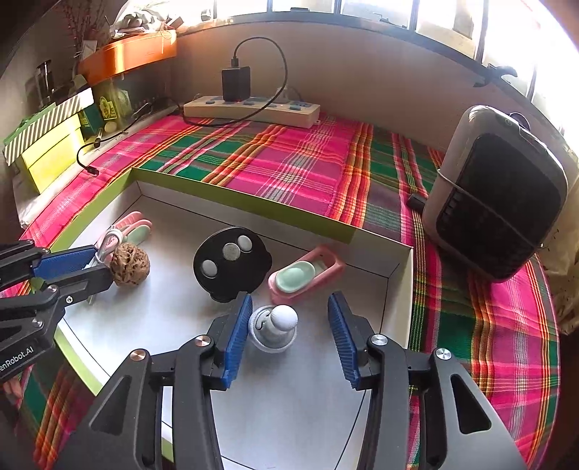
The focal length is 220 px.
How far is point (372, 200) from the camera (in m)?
0.207
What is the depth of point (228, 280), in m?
0.124
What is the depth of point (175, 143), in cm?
27.3
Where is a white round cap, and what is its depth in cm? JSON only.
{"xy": [284, 317], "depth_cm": 9.8}
